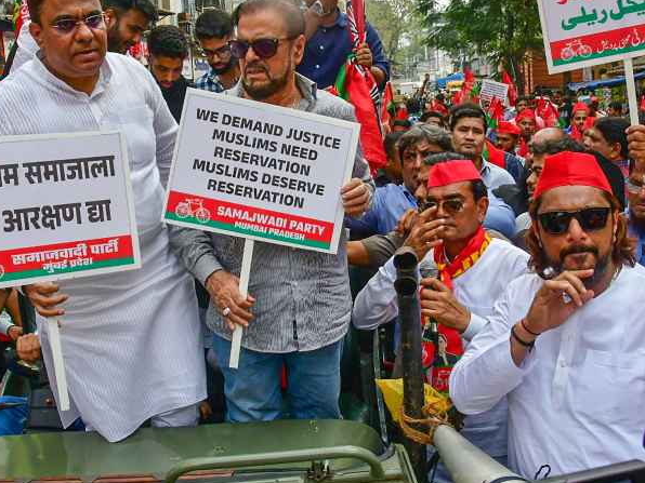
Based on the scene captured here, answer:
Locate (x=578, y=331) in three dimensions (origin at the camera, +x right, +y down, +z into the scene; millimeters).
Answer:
(760, 267, 2526)

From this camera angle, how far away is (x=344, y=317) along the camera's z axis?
3346 millimetres

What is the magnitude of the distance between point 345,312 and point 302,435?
0.64 meters

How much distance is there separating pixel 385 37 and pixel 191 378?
215 ft

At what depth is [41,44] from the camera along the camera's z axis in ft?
10.4

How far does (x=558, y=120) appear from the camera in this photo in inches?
746

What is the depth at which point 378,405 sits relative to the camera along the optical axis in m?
3.65

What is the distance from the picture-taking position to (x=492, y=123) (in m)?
14.7

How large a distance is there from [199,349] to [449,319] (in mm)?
1089

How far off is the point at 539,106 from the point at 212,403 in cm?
1649

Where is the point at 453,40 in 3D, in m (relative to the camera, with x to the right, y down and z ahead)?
(6.28, -9.63, 40.30)

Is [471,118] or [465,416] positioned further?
[471,118]

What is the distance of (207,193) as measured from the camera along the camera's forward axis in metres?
3.18

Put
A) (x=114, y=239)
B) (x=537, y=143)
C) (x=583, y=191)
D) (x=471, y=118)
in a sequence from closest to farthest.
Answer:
1. (x=583, y=191)
2. (x=114, y=239)
3. (x=537, y=143)
4. (x=471, y=118)

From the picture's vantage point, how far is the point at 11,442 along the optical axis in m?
2.95

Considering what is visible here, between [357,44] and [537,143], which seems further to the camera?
[357,44]

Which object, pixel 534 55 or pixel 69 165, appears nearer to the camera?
pixel 69 165

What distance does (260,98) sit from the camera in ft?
10.7

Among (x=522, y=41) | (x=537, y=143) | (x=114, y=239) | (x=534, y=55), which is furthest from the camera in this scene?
(x=534, y=55)

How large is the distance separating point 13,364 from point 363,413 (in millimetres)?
1726

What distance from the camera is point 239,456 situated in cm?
242

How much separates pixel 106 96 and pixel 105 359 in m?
1.03

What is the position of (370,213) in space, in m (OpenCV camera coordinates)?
(0.28, -0.16, 4.84)
